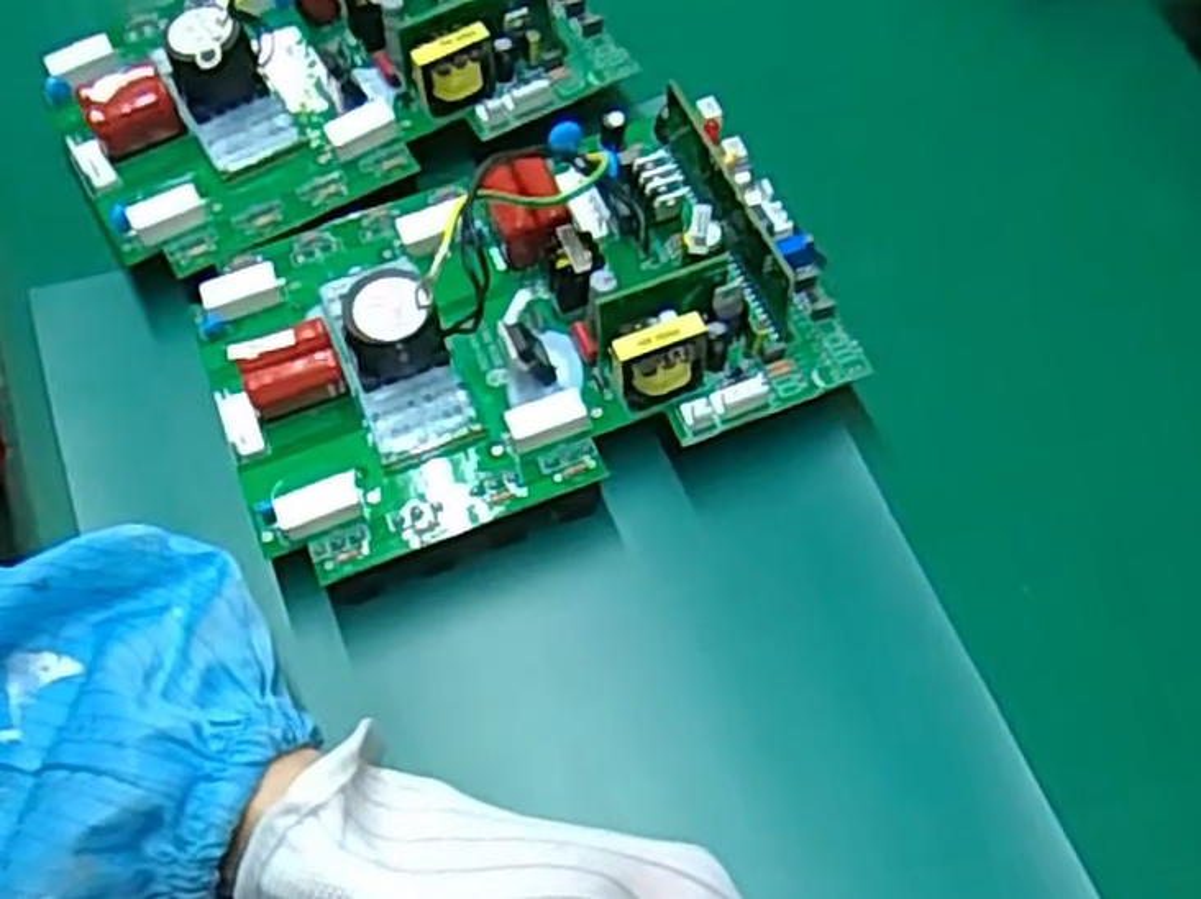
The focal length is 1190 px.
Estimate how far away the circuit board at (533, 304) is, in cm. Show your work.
Opposite edges: (227, 449), (797, 224)
Physical size ≈ 17.5 cm
Apparent size = √((797 − 227)² + (449 − 224)²) = 613 px
Distance = focal length × physical size / apparent size = 1190 × 17.5 / 613 = 34.0 cm
